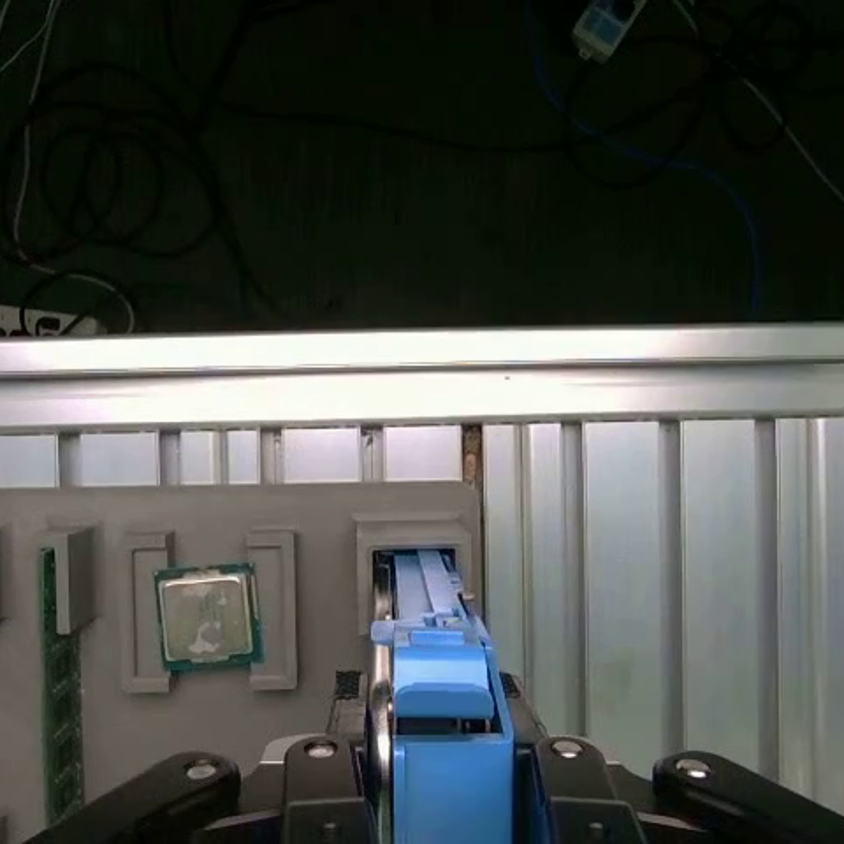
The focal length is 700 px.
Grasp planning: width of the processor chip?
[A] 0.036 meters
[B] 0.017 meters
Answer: A
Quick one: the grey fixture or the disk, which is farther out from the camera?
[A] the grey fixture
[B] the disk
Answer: A
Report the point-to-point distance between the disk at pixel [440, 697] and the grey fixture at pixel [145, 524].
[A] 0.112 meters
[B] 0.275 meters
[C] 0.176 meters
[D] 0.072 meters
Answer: C
